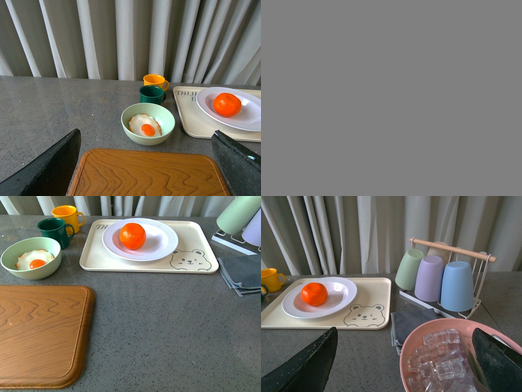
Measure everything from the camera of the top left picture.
The span of the green bowl @ (165,123) from edge to edge is 12 centimeters.
The depth of the wooden cutting board @ (147,173) is 32 centimeters.
The distance from the green bowl @ (165,123) to the wooden cutting board @ (147,173) is 15 centimeters.
